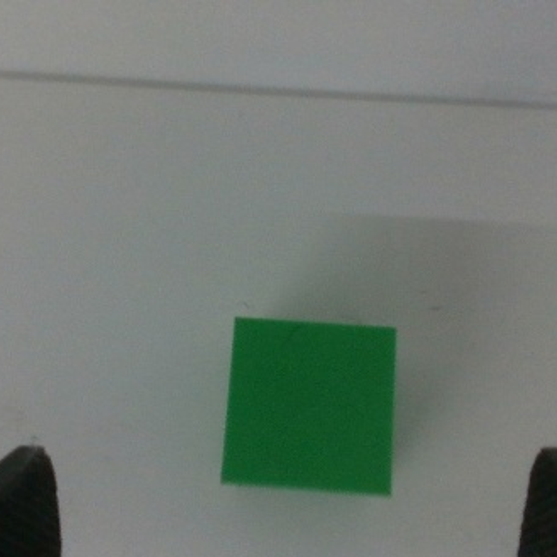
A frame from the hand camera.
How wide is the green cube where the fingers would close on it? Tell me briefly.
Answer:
Approximately 5.0 cm.
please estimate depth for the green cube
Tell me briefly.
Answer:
About 23.4 cm from the camera.
